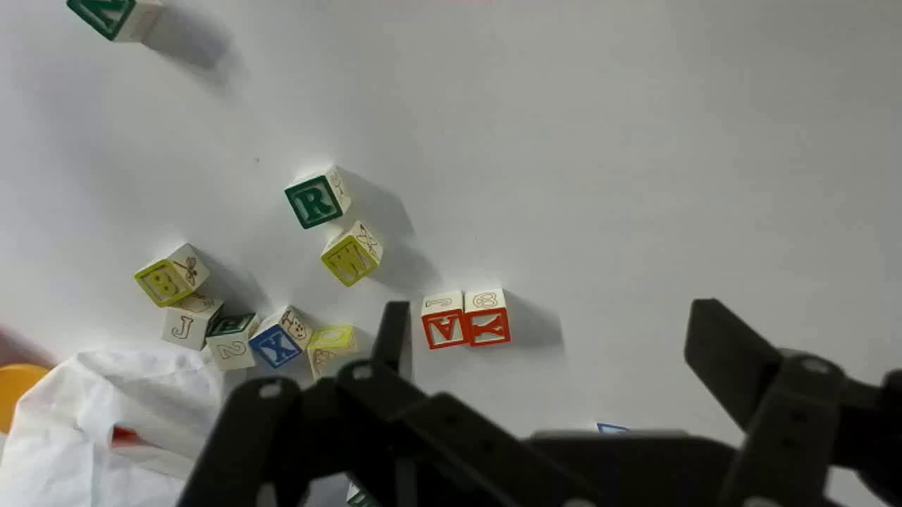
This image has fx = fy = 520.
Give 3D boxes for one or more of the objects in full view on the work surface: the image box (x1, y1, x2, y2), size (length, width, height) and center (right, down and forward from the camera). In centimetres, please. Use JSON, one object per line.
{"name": "alphabet block", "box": [285, 165, 352, 229], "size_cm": [3.4, 3.3, 2.9], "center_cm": [-8.9, -4.1, 35.5]}
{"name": "alphabet block", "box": [321, 220, 383, 287], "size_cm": [3.3, 3.2, 2.9], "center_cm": [-7.0, -0.2, 37.2]}
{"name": "alphabet block", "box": [135, 244, 210, 307], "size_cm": [3.3, 3.0, 3.4], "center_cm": [-19.9, 1.4, 37.7]}
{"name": "alphabet block", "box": [162, 292, 223, 351], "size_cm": [3.2, 3.1, 3.4], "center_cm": [-19.2, 4.8, 39.2]}
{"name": "alphabet block", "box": [464, 288, 511, 346], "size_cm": [3.4, 3.1, 2.6], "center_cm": [2.7, 4.8, 39.7]}

